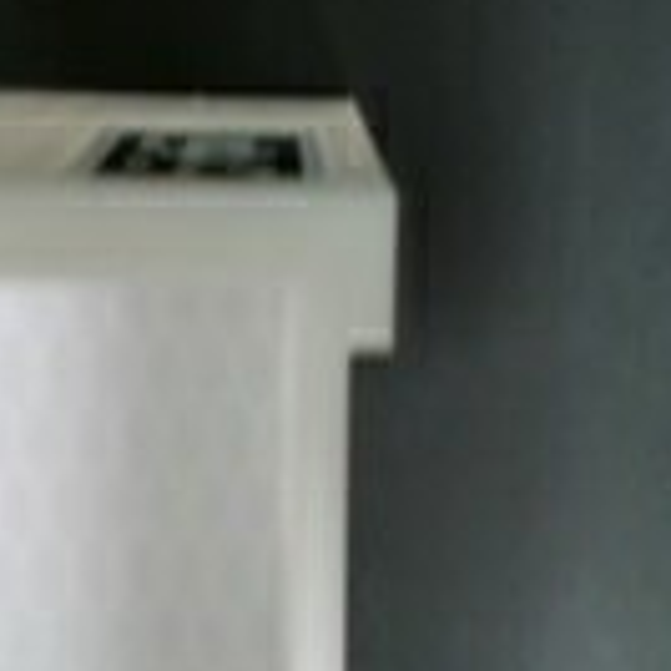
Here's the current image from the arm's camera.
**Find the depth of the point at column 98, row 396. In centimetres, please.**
11.1 cm

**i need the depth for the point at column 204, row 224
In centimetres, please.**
6.6 cm

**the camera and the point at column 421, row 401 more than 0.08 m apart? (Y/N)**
Y

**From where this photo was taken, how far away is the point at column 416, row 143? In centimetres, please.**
11.0 cm

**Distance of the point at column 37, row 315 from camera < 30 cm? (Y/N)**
Y

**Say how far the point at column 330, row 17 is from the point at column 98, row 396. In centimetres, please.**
4.4 cm

